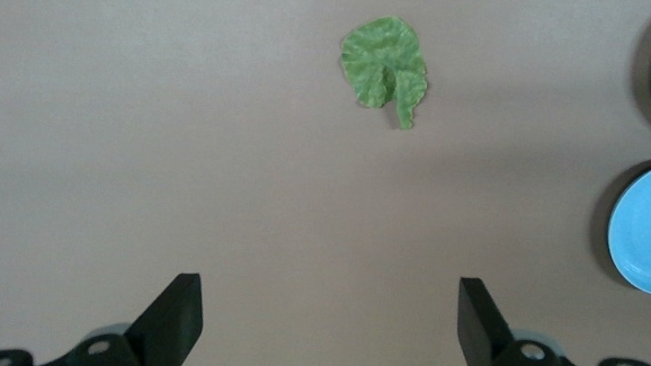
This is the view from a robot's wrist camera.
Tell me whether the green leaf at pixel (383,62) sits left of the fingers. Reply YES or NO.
NO
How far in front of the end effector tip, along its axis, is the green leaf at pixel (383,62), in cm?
40.0 cm
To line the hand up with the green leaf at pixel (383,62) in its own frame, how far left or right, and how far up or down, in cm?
4.2 cm right / 11.9 cm up
